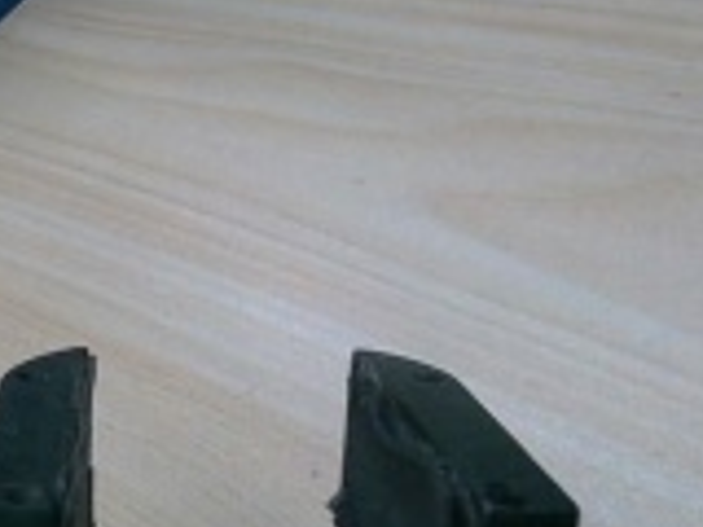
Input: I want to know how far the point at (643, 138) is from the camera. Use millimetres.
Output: 192 mm
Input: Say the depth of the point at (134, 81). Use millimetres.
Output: 238 mm
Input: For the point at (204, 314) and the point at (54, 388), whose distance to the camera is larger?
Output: The point at (204, 314)
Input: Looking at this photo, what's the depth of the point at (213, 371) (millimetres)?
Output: 174 mm
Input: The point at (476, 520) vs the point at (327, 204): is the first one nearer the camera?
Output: Yes
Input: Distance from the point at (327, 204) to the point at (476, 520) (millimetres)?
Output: 128 mm
